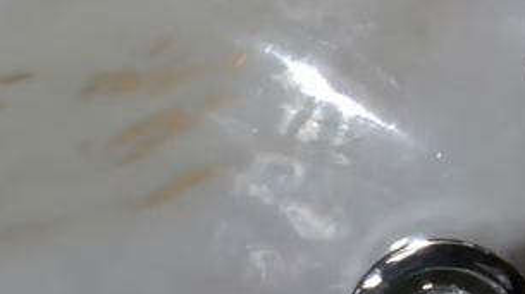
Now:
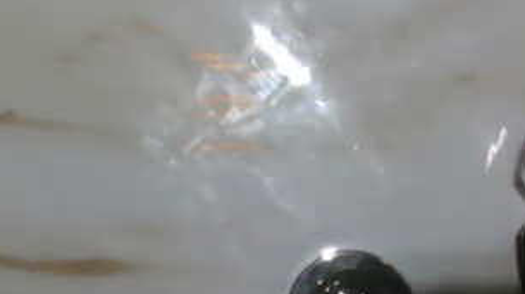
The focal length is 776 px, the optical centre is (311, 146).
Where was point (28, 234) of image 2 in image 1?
out of view
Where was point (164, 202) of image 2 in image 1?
[137, 285]
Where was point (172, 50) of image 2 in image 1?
[70, 90]
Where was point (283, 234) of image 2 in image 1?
[302, 265]
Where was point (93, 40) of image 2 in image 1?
out of view
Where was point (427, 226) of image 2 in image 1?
[487, 175]
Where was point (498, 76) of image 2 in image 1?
out of view
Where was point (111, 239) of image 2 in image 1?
out of view
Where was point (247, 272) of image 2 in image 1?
out of view
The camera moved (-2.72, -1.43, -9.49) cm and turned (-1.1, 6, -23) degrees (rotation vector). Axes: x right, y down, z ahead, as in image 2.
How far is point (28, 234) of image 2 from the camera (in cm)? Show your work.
In image 1: out of view, so can't triangulate
Depth by eye ≈ 32.7 cm
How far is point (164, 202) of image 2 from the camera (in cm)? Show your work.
In image 1: (137, 285)
Lens distortion: small
With the camera's turn undone = (137, 285) rotated by (1.1, -6, 23) degrees = (13, 177)
Parallax in x = 13 - 164 = -151 px
Pixels from centre = 13 - 311 = -298 px
Depth = (focal length · move right - pixels from centre · move ahead) / parallax = (776 · (-2.72) - (-298) · (-9.49)) / (-151) = (-2110.72 - 2828.02) / (-151) = -4938.74 / (-151) = 32.7 cm
